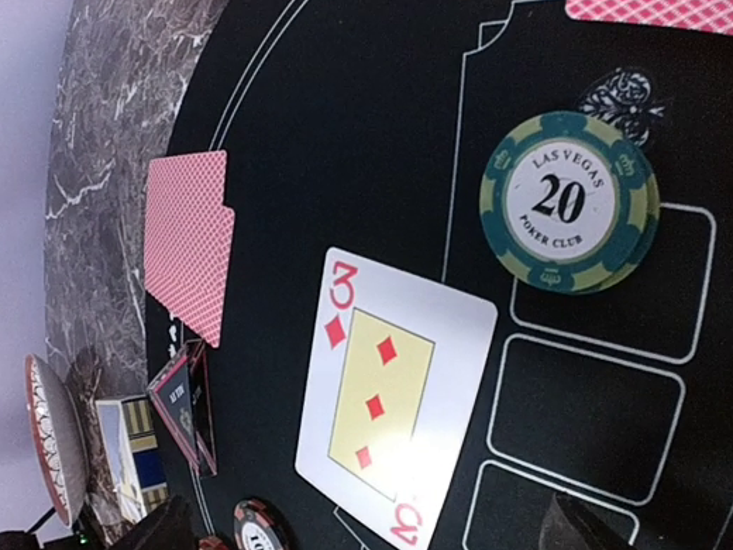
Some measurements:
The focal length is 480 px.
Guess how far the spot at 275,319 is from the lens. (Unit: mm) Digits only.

178

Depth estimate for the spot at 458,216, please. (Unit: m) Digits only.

0.123

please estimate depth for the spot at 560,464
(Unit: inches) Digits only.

4.2

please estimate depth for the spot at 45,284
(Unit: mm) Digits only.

514

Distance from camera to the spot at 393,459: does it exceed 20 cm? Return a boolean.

false

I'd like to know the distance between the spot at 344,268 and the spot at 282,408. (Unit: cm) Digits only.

6.4

